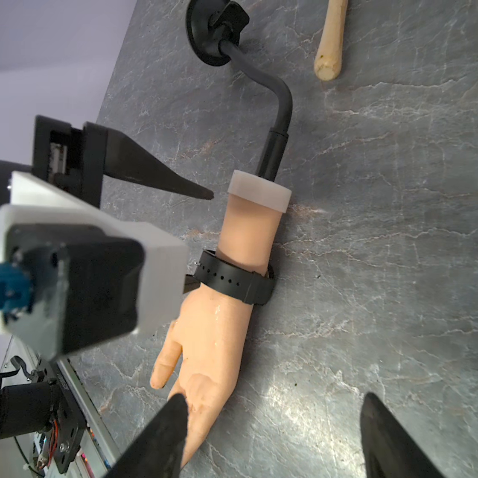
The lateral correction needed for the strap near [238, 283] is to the left.
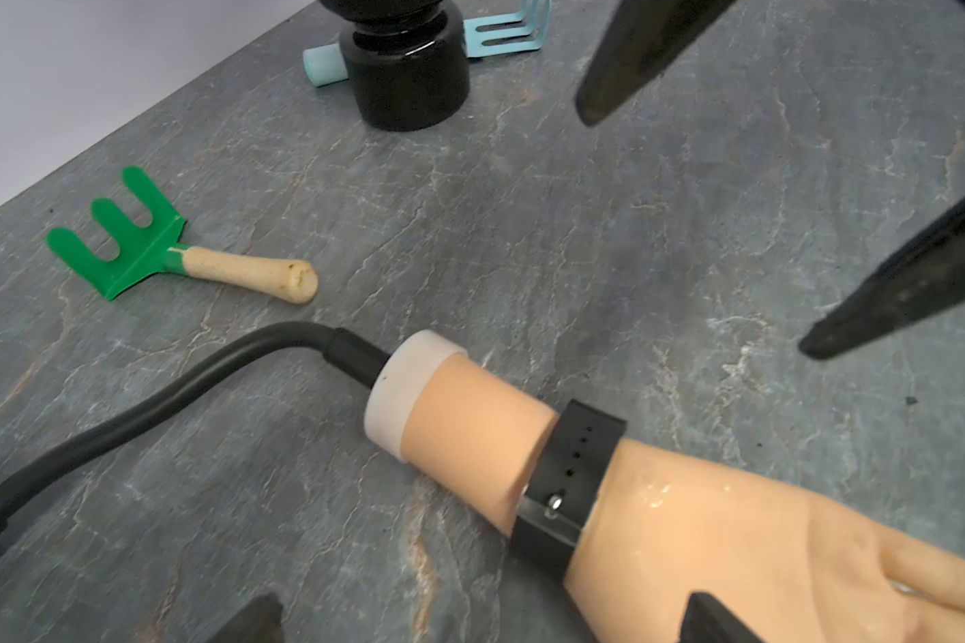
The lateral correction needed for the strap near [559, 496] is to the right.
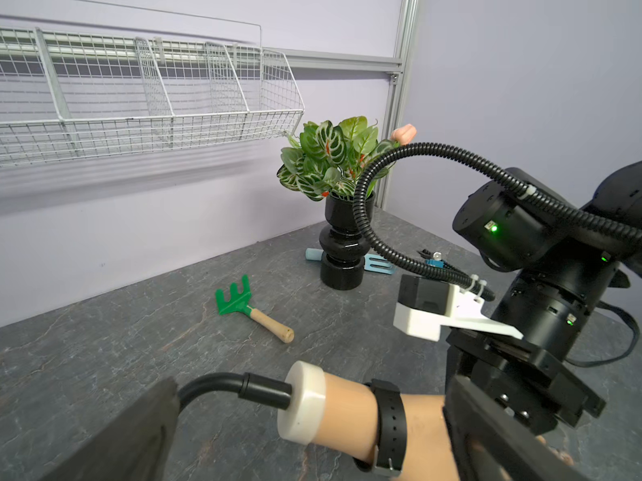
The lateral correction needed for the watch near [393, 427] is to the right.
